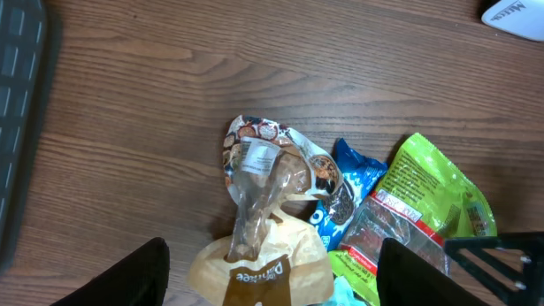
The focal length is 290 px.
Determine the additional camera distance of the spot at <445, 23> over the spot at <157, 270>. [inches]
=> Roughly 9.4 in farther from the camera.
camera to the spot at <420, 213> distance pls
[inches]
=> About 11.9 in.
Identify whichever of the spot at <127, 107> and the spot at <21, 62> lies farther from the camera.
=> The spot at <127, 107> is further.
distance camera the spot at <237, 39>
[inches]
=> The camera is 12.5 in from the spot at <237, 39>.
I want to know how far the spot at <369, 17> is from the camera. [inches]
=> Approximately 12.6 in.
